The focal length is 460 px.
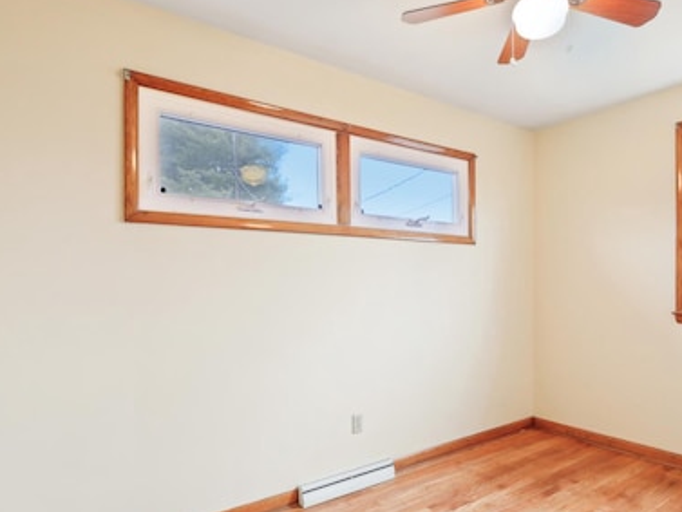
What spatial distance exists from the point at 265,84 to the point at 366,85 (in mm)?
658

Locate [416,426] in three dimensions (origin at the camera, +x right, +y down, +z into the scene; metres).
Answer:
(0.53, 1.16, 3.01)

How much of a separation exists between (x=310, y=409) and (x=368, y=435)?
45 centimetres

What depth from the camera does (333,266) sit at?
277 centimetres

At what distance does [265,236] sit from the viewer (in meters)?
2.58

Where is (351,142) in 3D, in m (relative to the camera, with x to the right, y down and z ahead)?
(0.10, -0.68, 2.88)

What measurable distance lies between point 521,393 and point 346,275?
1917 mm

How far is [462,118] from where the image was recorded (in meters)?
3.35

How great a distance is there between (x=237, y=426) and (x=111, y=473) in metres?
0.55

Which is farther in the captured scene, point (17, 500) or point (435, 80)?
point (435, 80)

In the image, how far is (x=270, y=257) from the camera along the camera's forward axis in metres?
2.59

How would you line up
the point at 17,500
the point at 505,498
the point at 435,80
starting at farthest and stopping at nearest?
the point at 435,80 → the point at 505,498 → the point at 17,500

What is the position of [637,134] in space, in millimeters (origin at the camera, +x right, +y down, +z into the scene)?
(2074, -849, 2948)

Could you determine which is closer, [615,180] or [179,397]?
[179,397]

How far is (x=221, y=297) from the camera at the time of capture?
8.08 feet

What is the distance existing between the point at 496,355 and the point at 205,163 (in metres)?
2.43

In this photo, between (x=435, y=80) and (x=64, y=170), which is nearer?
(x=64, y=170)

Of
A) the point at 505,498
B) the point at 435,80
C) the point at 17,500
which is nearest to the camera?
the point at 17,500

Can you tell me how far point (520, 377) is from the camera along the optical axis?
3.54 meters

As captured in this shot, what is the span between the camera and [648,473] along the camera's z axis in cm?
254

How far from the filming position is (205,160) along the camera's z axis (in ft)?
8.18

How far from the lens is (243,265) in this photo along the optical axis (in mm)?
2520

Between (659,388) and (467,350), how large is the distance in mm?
1326
